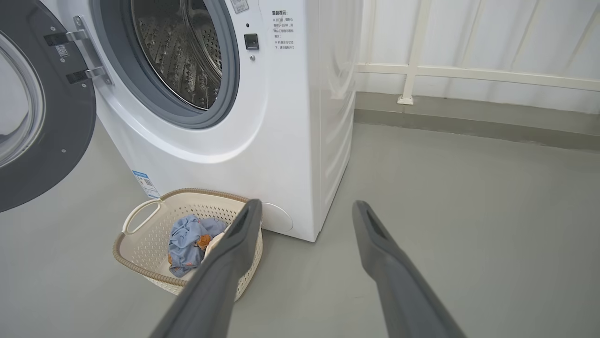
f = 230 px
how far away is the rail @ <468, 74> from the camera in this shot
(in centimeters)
92.3
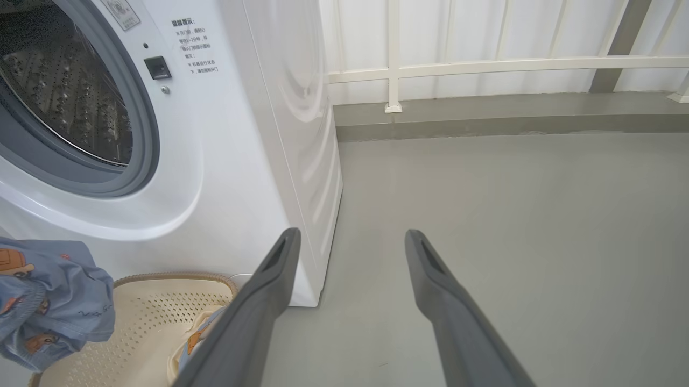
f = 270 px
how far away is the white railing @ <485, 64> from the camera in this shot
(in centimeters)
93.9
